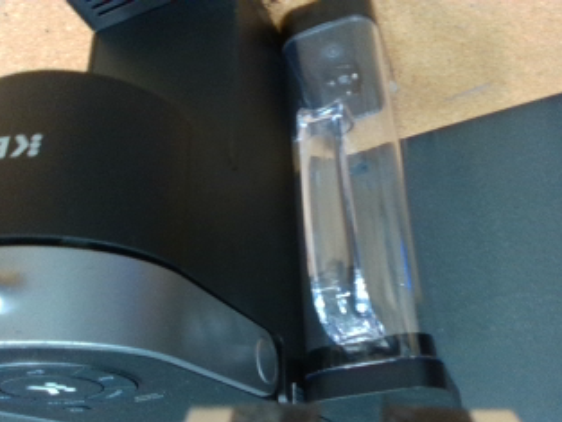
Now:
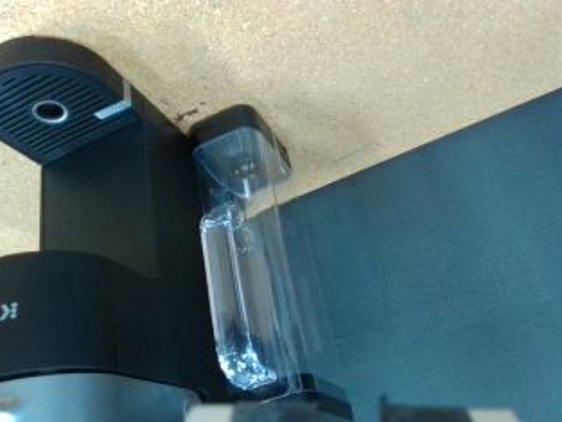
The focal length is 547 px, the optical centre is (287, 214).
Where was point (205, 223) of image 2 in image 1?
[305, 118]
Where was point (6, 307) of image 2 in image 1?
[23, 140]
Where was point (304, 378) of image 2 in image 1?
[422, 339]
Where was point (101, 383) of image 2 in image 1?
[155, 280]
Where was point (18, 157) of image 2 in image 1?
[66, 24]
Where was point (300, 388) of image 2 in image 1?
[416, 353]
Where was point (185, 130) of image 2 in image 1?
[277, 18]
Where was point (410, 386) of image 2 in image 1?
[516, 388]
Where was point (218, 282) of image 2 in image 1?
[317, 191]
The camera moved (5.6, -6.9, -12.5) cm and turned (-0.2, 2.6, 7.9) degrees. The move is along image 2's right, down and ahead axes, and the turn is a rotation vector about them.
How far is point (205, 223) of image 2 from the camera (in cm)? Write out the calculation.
Match in image 1: (305, 118)
Lens distortion: small
With the camera's turn undone = (305, 118) rotated by (0.2, -2.6, -7.9) degrees = (267, 116)
Disparity in y = 116 - 223 = -107 px
Pixels from centre = 116 - 214 = -98 px
Depth = (focal length * move down - pixels from centre * move ahead) / disparity = (547 * (-6.9) - (-98) * (-12.5)) / (-107) = (-3774.3 - 1225) / (-107) = -4999.3 / (-107) = 46.7 cm
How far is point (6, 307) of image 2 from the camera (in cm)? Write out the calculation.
Match in image 1: (23, 140)
Lens distortion: small
With the camera's turn undone = (23, 140) rotated by (0.2, -2.6, -7.9) degrees = (-16, 176)
Disparity in y = 176 - 307 = -131 px
Pixels from centre = 176 - 214 = -38 px
Depth = (focal length * move down - pixels from centre * move ahead) / disparity = (547 * (-6.9) - (-38) * (-12.5)) / (-131) = (-3774.3 - 475) / (-131) = -4249.3 / (-131) = 32.4 cm
